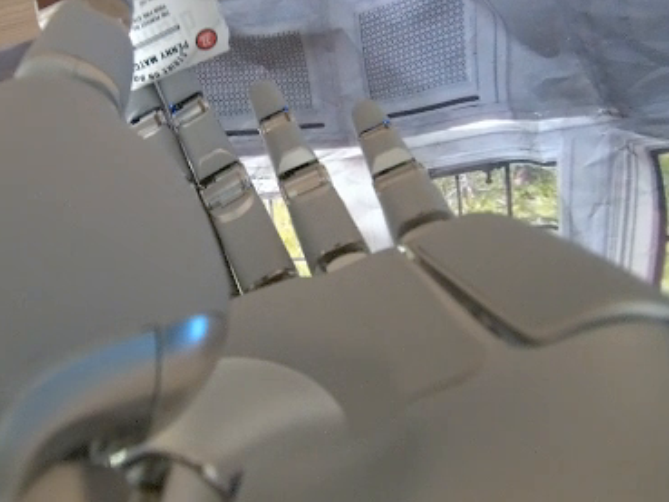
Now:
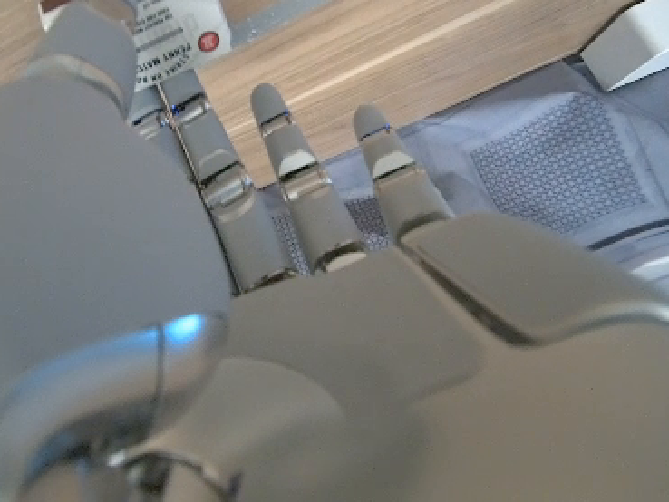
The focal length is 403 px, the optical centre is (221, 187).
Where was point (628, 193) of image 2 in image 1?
[457, 70]
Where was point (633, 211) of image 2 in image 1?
[456, 86]
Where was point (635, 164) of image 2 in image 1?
[468, 47]
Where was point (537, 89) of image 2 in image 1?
out of view
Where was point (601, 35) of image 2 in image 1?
out of view
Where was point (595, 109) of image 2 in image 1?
out of view
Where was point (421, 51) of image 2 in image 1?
out of view
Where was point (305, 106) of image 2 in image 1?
out of view
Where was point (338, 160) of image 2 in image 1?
out of view
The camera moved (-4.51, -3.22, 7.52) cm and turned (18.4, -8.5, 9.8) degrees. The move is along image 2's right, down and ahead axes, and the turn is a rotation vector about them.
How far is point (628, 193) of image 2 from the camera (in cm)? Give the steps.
Match in image 1: (457, 70)
Lens distortion: small, but non-square pixels can throw off triangulation
Depth ≈ 36.7 cm
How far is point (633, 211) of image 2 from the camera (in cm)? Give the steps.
Match in image 1: (456, 86)
Lens distortion: small, but non-square pixels can throw off triangulation
Depth ≈ 36.8 cm
